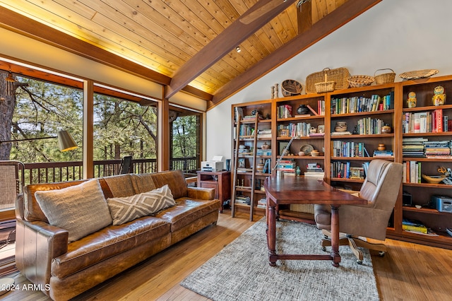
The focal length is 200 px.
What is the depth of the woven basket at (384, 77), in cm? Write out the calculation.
Edges: (373, 75), (395, 75)
Actual size ≈ 30.4 cm
Apparent size = 395 − 373 = 22 px
Depth = focal length × actual size ÷ apparent size = 200 × 30.4 ÷ 22 = 276.4 cm
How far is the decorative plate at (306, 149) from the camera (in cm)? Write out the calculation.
Edges: (299, 149), (313, 149)
Actual size ≈ 24.9 cm
Apparent size = 313 − 299 = 14 px
Depth = focal length × actual size ÷ apparent size = 200 × 24.9 ÷ 14 = 355.7 cm
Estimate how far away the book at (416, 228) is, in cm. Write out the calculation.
Edges: (402, 227), (427, 230)
Actual size ≈ 33.1 cm
Apparent size = √((427 − 402)² + (230 − 227)²) = 25 px
Depth = focal length × actual size ÷ apparent size = 200 × 33.1 ÷ 25 = 264.8 cm
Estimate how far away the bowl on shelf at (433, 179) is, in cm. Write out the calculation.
Edges: (421, 176), (445, 178)
Actual size ≈ 29.9 cm
Apparent size = √((445 − 421)² + (178 − 176)²) = 24 px
Depth = focal length × actual size ÷ apparent size = 200 × 29.9 ÷ 24 = 249.2 cm
